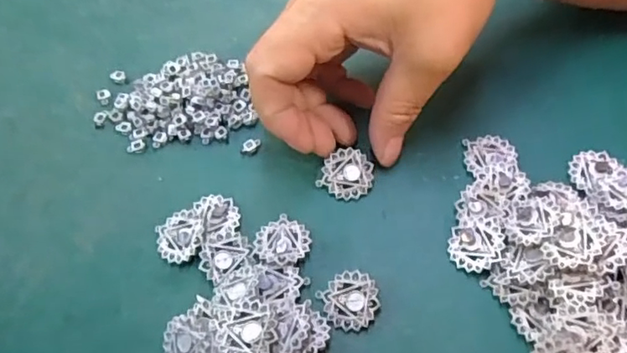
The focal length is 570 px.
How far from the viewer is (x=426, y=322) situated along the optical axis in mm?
227

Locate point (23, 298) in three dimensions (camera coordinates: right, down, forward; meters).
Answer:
(-0.123, 0.052, 0.251)

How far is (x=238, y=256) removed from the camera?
0.804 ft

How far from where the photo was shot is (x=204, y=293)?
241 millimetres

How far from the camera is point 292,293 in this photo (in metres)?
0.235

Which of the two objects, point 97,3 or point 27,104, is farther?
point 97,3

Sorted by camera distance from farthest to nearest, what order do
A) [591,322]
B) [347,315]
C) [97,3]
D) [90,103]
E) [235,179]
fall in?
[97,3]
[90,103]
[235,179]
[347,315]
[591,322]

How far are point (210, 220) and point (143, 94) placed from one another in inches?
3.16

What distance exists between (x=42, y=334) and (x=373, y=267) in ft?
0.458

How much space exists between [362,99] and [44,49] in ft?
0.585

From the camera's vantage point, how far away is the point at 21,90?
0.306 meters

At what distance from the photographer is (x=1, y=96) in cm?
30.4

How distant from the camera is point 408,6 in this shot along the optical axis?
0.698 feet

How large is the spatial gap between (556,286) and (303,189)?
0.377 feet

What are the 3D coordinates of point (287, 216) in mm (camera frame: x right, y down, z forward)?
(-12, 18, 254)

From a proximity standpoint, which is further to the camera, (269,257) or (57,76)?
(57,76)

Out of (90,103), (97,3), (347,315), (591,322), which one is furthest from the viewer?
(97,3)

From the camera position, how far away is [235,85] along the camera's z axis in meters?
0.290

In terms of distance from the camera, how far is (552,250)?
0.702 feet

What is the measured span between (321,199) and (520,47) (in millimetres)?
134

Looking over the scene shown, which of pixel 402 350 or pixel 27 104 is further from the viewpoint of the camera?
pixel 27 104

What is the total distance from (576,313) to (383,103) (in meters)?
0.111

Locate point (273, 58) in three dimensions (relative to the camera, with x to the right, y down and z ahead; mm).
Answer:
(-15, -45, 218)
